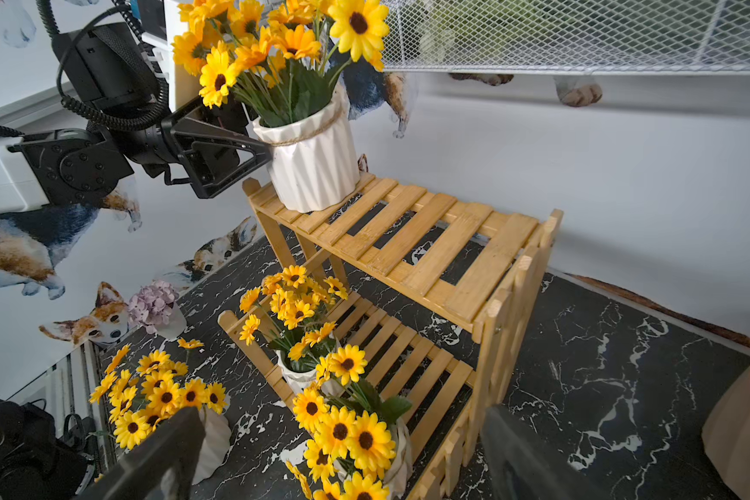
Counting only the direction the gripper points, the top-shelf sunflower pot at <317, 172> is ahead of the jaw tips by 8.1 inches.
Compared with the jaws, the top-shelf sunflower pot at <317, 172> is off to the left.
